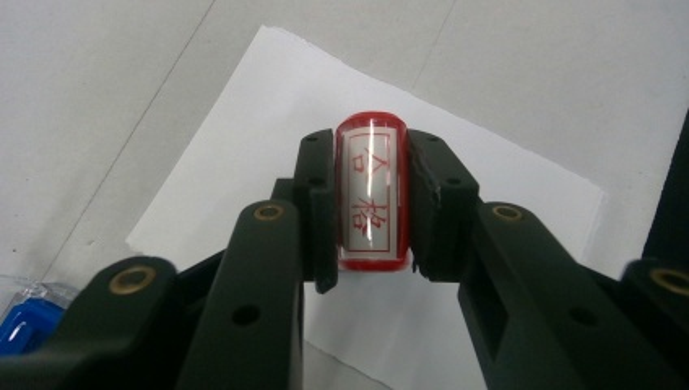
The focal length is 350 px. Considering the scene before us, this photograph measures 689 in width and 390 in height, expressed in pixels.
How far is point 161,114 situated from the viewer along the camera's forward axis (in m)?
0.139

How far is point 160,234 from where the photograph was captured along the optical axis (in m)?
0.129

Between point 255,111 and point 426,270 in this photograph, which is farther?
point 255,111

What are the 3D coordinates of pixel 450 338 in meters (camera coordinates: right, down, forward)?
(0.038, 0.052, 0.127)

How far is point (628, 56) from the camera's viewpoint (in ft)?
0.498

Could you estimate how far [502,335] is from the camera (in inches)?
2.83

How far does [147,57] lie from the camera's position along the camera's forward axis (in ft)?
0.470

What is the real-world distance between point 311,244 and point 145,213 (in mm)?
79

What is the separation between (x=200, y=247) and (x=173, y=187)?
0.026 metres

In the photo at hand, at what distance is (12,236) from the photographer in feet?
0.426

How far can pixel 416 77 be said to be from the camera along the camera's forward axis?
0.476ft

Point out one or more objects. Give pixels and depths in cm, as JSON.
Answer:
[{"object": "red stamp", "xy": [371, 195], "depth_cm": 10.3}]

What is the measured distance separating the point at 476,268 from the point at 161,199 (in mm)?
113

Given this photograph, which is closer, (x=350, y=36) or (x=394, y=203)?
(x=394, y=203)

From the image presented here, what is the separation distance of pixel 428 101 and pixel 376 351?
0.098 m

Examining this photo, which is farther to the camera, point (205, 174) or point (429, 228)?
point (205, 174)

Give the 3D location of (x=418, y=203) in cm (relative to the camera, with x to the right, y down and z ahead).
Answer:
(2.0, 0.2, 9.6)

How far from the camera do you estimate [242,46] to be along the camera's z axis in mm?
145
